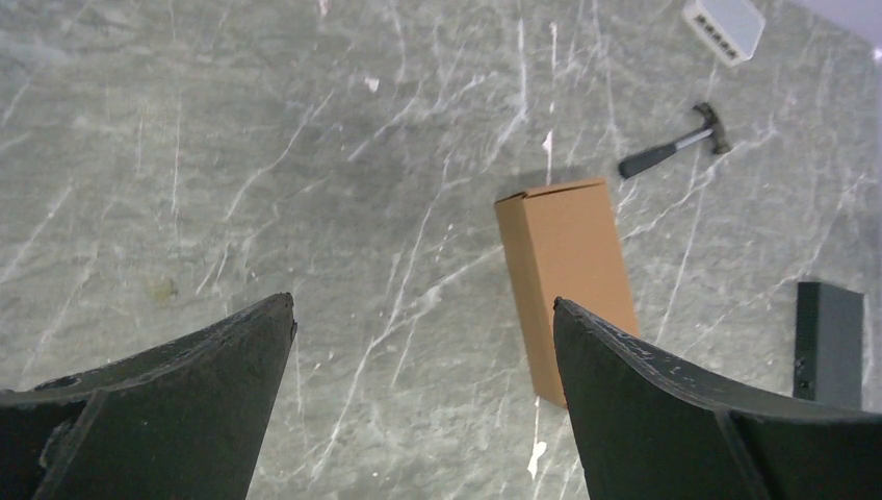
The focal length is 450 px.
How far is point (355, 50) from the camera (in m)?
0.37
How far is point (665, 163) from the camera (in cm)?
50.1
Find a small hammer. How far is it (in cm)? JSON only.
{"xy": [650, 156], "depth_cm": 47.7}
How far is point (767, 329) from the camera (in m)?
0.55
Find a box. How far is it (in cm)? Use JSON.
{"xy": [565, 260], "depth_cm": 37.6}
